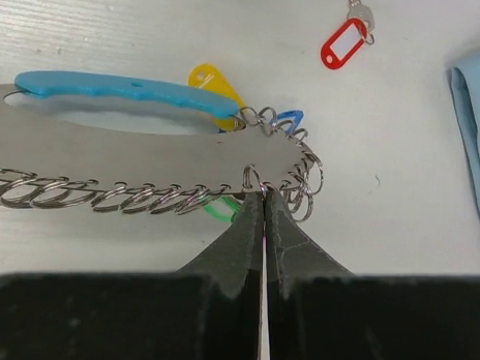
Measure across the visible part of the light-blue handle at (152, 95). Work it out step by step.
Actual size: about 11.9 cm
Endpoints: (16, 79), (237, 105)
Size in the image = sqrt((237 - 16)^2 + (105 - 79)^2) = 223 px
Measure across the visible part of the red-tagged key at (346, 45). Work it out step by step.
Actual size: about 2.2 cm
Endpoints: (334, 33), (354, 53)
Size in the image = sqrt((354 - 334)^2 + (53 - 33)^2) = 28 px
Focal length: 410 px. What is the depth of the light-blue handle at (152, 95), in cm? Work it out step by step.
Depth = focal length * actual size / size in the image = 410 * 11.9 / 223 = 21.9 cm
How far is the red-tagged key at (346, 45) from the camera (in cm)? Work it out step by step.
Depth = focal length * actual size / size in the image = 410 * 2.2 / 28 = 32.2 cm
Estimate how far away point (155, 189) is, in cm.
17.2
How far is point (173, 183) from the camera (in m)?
0.179
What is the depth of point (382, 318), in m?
0.032
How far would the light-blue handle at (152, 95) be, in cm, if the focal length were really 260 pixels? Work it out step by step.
Depth = focal length * actual size / size in the image = 260 * 11.9 / 223 = 13.9 cm
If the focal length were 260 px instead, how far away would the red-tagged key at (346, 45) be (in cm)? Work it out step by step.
Depth = focal length * actual size / size in the image = 260 * 2.2 / 28 = 20.4 cm
